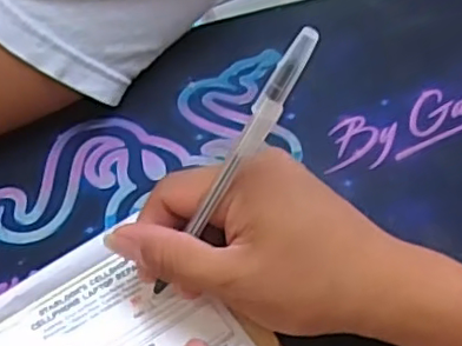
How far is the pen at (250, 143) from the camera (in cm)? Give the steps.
Edge pixels: (313, 27), (196, 236)
Real size parallel to the image plane ≈ 10.5 cm
Apparent size = √((313 - 196)² + (236 - 27)²) = 240 px
Focal length ≈ 710 px
Depth = focal length × real size / apparent size = 710 × 10.5 / 240 = 31.1 cm
